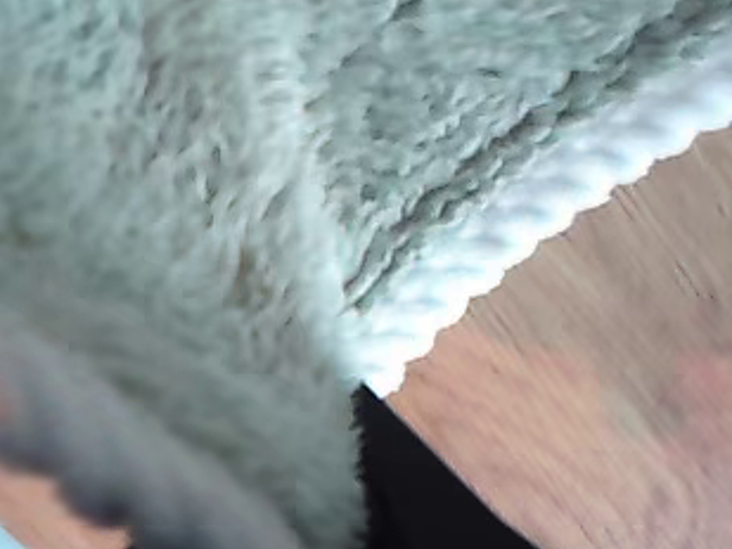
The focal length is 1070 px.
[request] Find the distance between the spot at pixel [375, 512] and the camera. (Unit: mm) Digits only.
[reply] 101
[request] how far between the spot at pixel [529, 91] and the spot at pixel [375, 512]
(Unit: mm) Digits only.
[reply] 58
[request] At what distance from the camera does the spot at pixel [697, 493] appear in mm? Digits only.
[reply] 189
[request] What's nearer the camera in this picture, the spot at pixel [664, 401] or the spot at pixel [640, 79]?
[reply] spot at pixel [640, 79]
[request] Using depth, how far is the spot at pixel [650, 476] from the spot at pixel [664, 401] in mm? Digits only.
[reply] 18
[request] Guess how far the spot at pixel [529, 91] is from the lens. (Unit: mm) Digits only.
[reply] 133
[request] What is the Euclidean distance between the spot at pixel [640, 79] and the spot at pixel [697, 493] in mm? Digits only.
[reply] 87
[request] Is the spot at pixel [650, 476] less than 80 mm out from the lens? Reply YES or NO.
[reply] NO.
